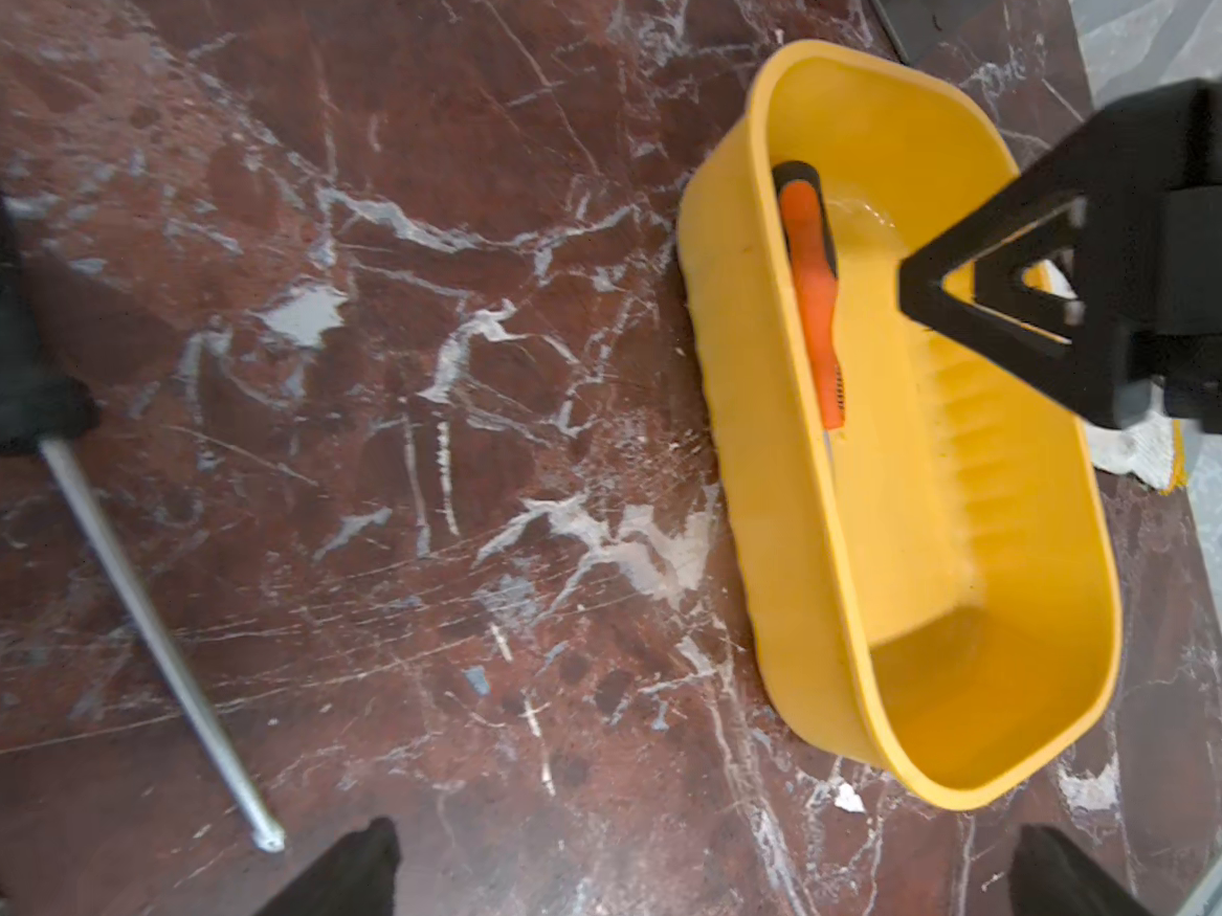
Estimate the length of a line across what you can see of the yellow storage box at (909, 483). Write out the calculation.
True span ≈ 24.0 cm
Opposite edges: (820, 43), (975, 806)
Apparent span = √((975 - 820)² + (806 - 43)²) = 779 px
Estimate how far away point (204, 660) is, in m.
0.17
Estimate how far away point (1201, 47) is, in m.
0.55
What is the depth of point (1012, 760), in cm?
24.3
